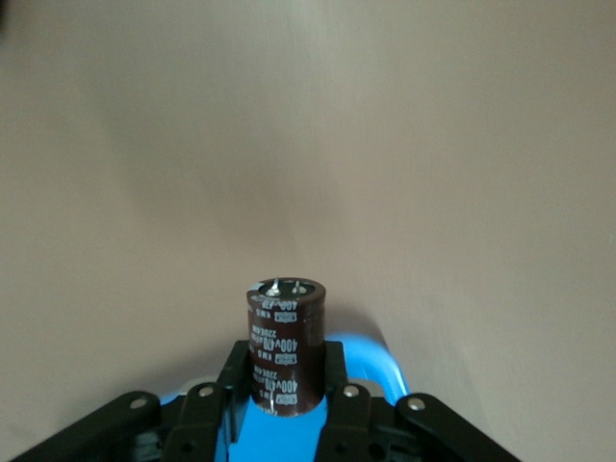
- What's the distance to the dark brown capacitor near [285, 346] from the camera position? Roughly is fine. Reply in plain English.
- Roughly 5in from the viewpoint.
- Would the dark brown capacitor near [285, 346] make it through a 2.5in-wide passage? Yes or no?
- yes
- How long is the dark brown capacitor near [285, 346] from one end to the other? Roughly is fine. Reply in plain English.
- Maybe 2in.
